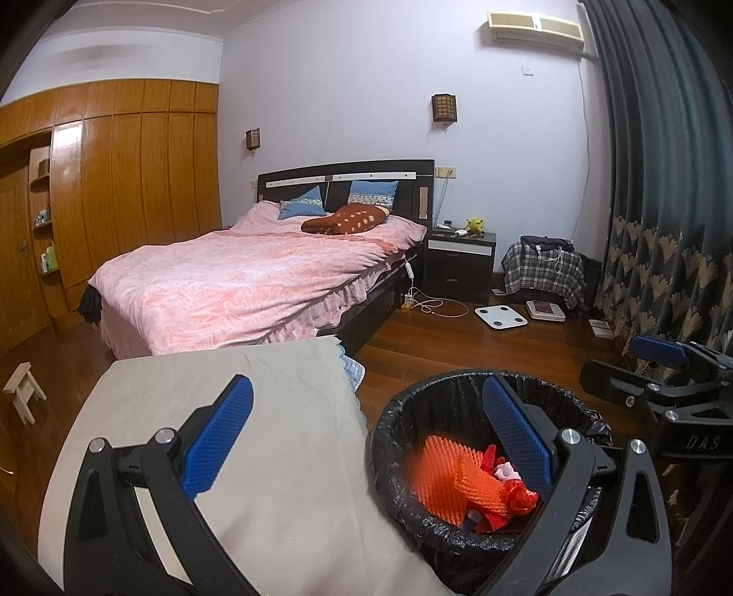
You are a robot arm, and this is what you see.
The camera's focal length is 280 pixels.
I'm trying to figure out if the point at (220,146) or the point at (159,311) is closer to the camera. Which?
point at (159,311)

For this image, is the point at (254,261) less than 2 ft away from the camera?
Nope.

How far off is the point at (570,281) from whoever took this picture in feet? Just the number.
5.5

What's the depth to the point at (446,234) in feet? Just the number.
6.3

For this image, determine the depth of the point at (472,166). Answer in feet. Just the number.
6.4

